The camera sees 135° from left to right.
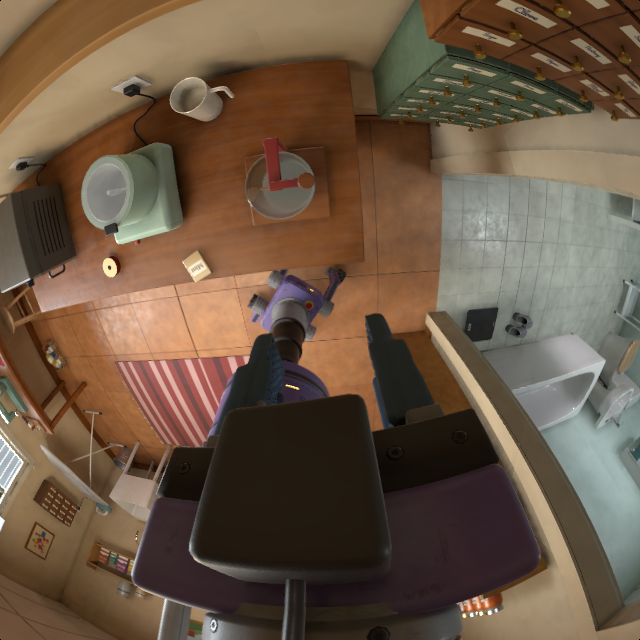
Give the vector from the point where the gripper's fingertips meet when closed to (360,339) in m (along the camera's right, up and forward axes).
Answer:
(0.289, -0.126, 1.776)

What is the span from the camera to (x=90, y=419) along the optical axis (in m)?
2.479

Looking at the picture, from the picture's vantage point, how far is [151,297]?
1.738 meters

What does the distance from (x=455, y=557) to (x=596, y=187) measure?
0.927 m

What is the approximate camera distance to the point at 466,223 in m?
1.534

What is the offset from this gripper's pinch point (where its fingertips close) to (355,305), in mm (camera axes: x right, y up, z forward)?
(236, 111, 1649)

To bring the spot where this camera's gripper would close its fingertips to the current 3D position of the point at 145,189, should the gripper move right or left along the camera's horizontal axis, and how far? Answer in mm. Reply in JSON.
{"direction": "left", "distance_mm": 427}

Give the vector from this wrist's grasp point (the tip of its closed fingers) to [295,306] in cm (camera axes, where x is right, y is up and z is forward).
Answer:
(-11.9, 7.9, 114.2)

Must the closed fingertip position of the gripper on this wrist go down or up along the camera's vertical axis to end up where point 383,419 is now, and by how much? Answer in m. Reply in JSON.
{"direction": "down", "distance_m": 0.029}

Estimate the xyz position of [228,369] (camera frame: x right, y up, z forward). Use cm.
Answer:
(-72.1, -39.0, 203.9)

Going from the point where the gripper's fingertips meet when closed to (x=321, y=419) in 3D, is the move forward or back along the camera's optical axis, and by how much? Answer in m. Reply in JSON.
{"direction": "back", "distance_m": 0.108}

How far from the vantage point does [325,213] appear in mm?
706

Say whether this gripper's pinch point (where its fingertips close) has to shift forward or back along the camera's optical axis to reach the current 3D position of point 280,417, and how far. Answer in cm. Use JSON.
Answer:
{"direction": "back", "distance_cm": 10.6}

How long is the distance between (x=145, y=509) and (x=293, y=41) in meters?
3.881

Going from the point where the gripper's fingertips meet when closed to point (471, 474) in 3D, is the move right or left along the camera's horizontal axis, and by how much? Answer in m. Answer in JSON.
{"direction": "right", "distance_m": 0.034}

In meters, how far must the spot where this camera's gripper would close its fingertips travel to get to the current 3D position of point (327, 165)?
0.659

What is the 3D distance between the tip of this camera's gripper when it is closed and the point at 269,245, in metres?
0.661

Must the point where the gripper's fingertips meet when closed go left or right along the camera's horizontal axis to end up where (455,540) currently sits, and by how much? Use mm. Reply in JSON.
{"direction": "right", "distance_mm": 26}

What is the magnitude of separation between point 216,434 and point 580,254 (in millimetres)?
2874

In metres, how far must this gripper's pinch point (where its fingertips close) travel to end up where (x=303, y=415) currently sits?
0.107
